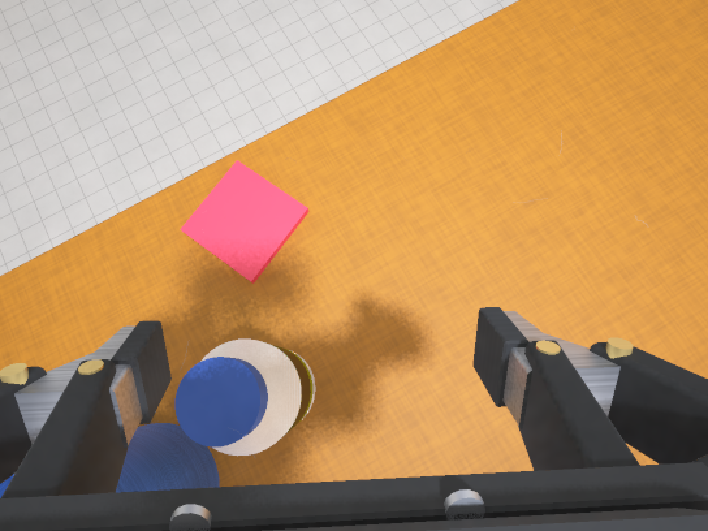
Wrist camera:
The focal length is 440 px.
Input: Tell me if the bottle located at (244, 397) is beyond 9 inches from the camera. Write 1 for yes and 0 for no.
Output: 0
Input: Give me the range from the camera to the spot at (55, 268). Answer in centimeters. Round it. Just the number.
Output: 28
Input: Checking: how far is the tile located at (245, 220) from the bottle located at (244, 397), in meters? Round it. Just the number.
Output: 0.15
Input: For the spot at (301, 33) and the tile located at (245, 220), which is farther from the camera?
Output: spot at (301, 33)
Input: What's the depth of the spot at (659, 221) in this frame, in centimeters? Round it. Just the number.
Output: 28
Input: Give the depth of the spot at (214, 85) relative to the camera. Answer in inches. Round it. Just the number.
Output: 40
